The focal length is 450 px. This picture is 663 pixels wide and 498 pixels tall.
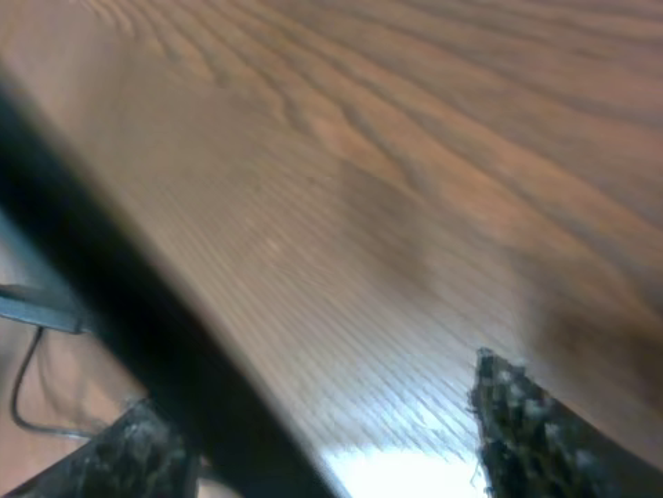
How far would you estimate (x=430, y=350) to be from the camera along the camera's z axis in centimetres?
15.7

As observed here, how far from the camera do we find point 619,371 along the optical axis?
122 mm

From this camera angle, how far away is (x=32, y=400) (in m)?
0.35

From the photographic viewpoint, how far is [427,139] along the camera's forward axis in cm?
17.9

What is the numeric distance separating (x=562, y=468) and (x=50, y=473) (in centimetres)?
7.2

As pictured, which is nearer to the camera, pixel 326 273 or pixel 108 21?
pixel 326 273

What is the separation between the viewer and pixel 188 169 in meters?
0.28

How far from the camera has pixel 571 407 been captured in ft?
0.42

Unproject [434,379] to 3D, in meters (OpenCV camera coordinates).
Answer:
(0.035, 0.045, 0.154)

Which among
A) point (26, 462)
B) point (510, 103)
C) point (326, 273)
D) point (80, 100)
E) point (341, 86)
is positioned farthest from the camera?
point (80, 100)

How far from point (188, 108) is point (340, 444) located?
23.7 cm

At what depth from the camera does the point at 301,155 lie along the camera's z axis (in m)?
0.22

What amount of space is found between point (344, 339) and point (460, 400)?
2.05 inches

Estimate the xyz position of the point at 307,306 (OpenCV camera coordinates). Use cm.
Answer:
(-1.1, 2.5, 19.7)

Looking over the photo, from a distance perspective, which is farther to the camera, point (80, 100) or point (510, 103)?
point (80, 100)

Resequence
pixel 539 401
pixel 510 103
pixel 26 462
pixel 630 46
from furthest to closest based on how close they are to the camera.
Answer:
pixel 26 462
pixel 510 103
pixel 630 46
pixel 539 401

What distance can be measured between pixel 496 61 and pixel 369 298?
0.334 ft

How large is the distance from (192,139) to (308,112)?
0.10 meters

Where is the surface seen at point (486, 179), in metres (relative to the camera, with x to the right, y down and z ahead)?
(0.055, -0.025, 0.159)

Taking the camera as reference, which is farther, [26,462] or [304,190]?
[26,462]

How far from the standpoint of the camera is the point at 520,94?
0.521ft

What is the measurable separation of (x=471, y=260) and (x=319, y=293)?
6.8 cm

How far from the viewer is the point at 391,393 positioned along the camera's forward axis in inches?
6.40
